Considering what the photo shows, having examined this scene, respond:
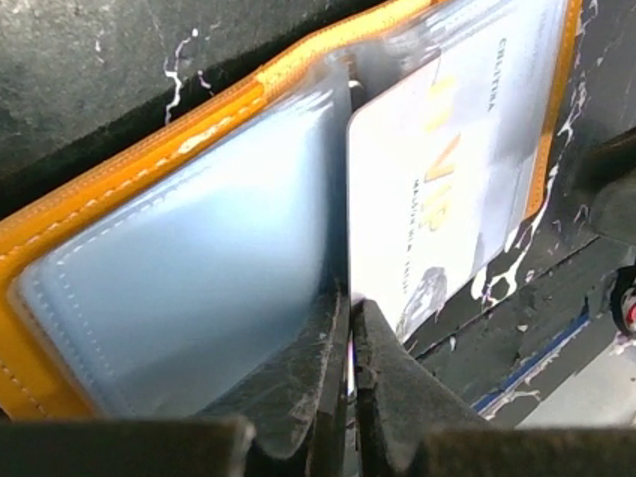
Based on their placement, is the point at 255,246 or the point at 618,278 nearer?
the point at 255,246

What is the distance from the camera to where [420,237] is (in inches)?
6.15

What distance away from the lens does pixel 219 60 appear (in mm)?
105

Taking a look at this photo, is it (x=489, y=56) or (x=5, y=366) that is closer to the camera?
(x=5, y=366)

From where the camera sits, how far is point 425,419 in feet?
0.254

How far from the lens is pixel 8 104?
0.282ft

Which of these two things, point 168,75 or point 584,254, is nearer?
point 168,75

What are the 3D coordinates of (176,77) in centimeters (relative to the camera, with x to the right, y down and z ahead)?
(-2.2, -2.5, 10.1)

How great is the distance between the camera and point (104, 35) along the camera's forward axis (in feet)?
0.296

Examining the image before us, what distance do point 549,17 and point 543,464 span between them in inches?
5.73

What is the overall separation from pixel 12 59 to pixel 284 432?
0.057m

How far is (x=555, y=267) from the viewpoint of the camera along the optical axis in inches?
11.48

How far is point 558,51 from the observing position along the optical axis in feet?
0.551

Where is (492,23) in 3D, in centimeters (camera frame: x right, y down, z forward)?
(3.8, -4.6, 13.6)

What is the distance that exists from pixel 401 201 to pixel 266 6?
0.052m

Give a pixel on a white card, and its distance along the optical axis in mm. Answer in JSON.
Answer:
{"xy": [432, 161], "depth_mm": 143}

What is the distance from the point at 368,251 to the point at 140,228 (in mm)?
55

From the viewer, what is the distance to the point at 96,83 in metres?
0.093
